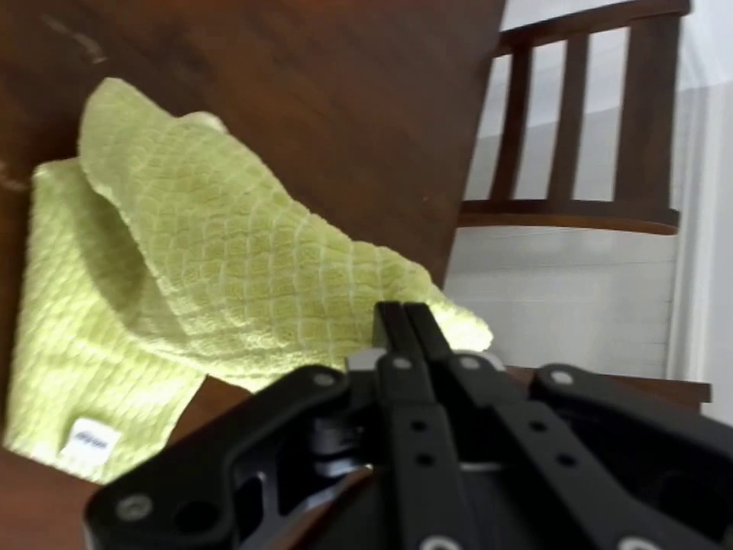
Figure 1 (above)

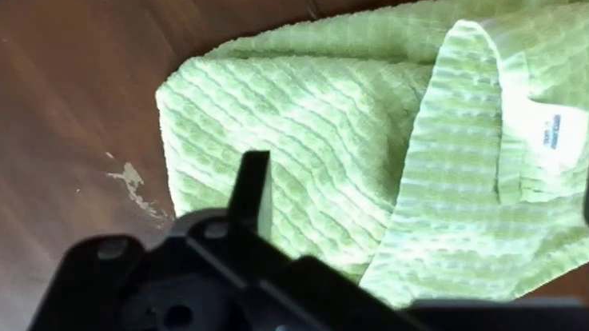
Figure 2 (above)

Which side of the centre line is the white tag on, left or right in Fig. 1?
Left
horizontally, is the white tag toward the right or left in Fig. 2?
Right
